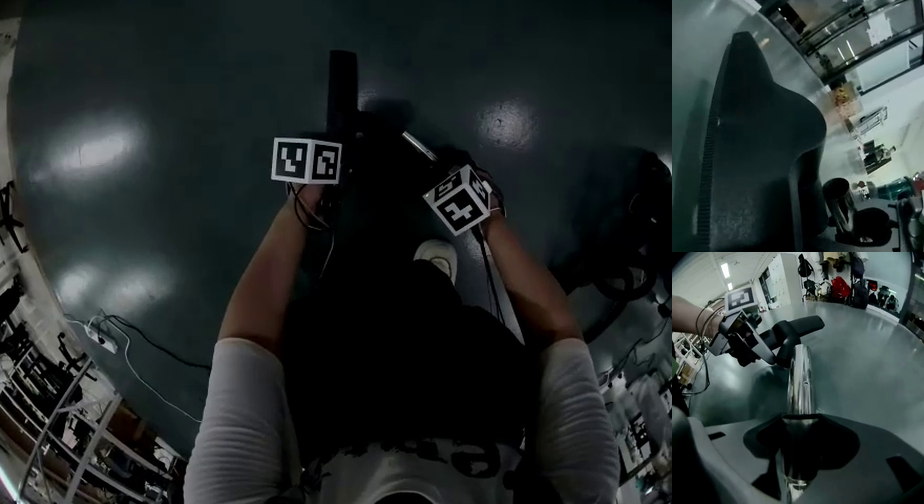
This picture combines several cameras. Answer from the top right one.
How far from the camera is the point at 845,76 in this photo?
289.6cm

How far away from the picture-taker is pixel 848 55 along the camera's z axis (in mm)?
2466

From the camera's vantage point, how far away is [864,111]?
3.435 m

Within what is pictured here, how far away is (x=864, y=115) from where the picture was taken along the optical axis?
3.581 meters

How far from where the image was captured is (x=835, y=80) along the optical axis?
2.909 meters

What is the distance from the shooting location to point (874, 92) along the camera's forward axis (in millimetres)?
3250

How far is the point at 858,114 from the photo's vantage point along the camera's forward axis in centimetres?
352.4

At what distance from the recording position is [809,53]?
225.8 cm

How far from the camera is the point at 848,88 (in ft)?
9.051
